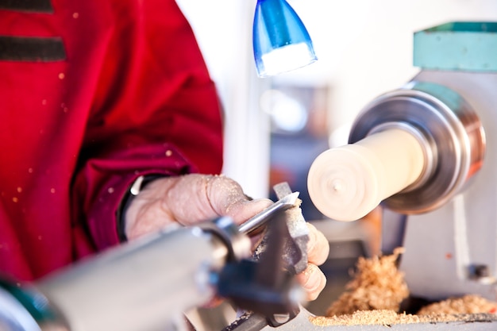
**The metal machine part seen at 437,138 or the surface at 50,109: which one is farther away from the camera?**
surface at 50,109

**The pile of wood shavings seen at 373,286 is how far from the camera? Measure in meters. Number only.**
0.688

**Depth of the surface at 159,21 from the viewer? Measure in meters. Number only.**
0.835

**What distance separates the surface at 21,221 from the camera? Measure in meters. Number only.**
0.754

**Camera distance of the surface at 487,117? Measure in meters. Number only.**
0.679

